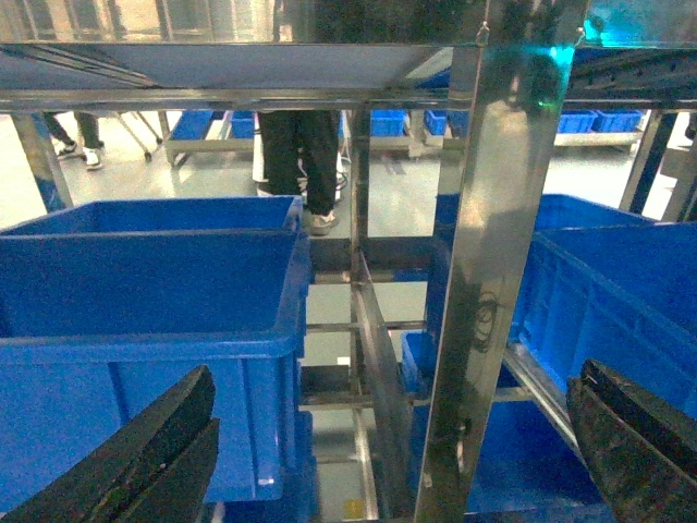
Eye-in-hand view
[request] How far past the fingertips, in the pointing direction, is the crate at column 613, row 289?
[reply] Around 0.291 meters
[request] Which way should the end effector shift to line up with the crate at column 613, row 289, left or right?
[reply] Right
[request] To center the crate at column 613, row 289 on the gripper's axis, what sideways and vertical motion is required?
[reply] Right: 0.248 meters; down: 0.166 meters
